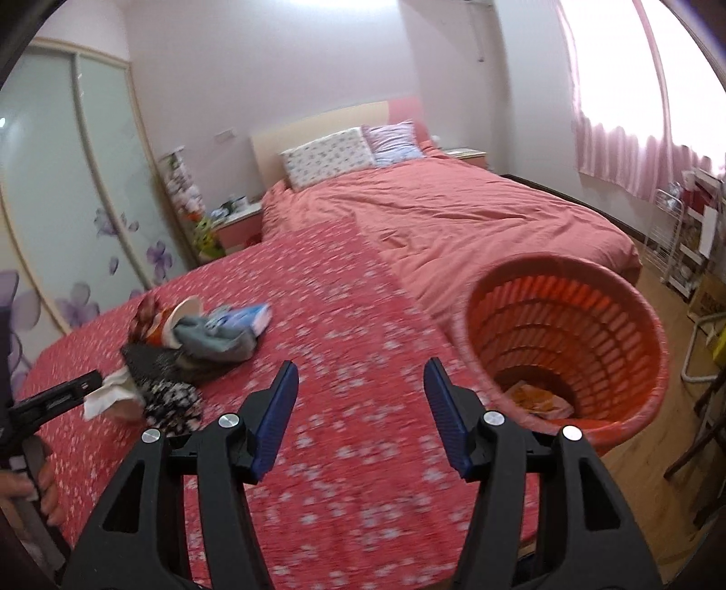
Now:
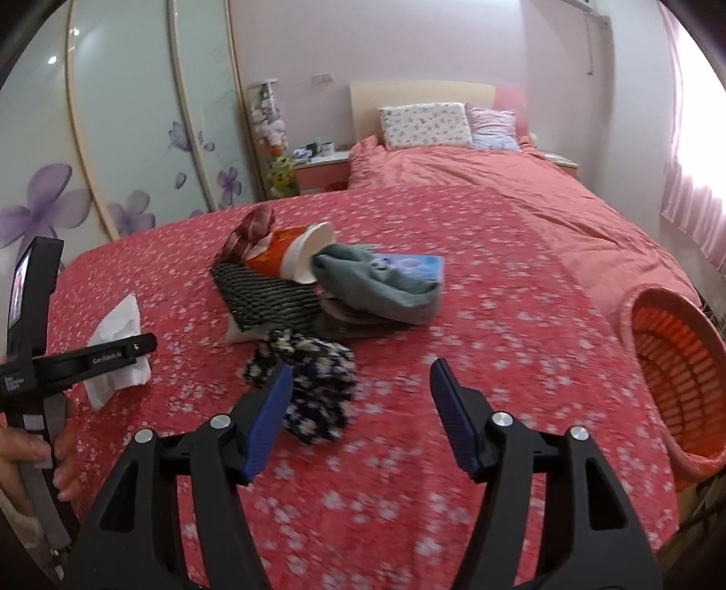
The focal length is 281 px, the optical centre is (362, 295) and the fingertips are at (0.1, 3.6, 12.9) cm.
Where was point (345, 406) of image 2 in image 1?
[192, 423]
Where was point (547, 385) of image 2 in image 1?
[339, 389]
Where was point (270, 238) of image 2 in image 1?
[161, 316]
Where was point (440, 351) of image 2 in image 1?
[258, 378]
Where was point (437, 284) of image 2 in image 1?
[247, 328]
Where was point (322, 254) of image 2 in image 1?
[178, 325]
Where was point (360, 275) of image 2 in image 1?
[193, 336]
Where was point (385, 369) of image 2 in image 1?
[222, 396]
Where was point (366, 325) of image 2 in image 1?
[208, 368]
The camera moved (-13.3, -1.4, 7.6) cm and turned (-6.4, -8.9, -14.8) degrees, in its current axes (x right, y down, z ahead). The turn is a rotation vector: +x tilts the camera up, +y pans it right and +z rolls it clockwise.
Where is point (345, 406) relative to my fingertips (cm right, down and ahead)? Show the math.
Same point in image 1: (192, 423)
Lens distortion: too large to triangulate
Depth ≈ 15.9 cm
Right of the camera ≈ -1.0 cm
Down from the camera ≈ 6.7 cm
Offset = (right, down, depth) − fingertips = (-1.0, 6.7, 15.9) − (0.1, 3.6, 12.9) = (-1.1, 3.1, 3.0) cm
Would closing now pinch that exact spot? no
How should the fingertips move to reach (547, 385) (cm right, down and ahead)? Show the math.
Same point in image 1: (339, 389)
Lens distortion: too large to triangulate
Depth ≈ 16.2 cm
Right of the camera ≈ 13.2 cm
Down from the camera ≈ 6.4 cm
Offset = (right, down, depth) − fingertips = (13.2, 6.4, 16.2) − (0.1, 3.6, 12.9) = (13.1, 2.8, 3.3) cm
Would closing now pinch that exact spot? no
